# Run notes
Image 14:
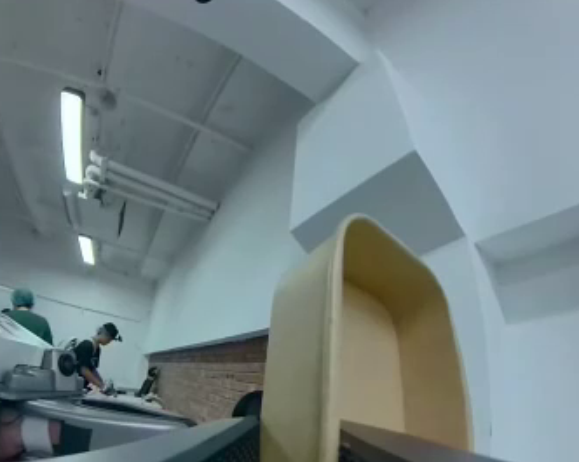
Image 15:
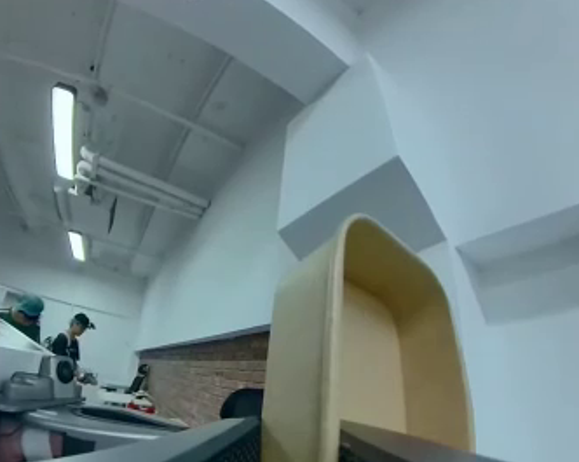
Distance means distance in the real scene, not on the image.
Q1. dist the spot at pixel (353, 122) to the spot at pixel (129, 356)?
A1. 562.1 cm

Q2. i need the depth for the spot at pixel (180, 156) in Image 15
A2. 256.0 cm

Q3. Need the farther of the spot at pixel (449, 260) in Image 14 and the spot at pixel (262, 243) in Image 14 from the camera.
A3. the spot at pixel (262, 243) in Image 14

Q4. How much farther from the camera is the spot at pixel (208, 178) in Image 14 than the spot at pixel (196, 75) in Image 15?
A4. 83.6 cm

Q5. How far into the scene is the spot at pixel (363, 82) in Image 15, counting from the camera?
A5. 73.6 cm

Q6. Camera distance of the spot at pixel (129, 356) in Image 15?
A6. 430.4 cm

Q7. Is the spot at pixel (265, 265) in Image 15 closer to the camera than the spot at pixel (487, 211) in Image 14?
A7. no

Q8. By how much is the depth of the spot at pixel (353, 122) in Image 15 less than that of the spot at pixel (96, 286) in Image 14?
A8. 397.4 cm

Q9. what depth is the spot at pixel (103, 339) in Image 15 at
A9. 423.5 cm

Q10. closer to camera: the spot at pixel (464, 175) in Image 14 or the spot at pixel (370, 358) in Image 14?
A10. the spot at pixel (370, 358) in Image 14

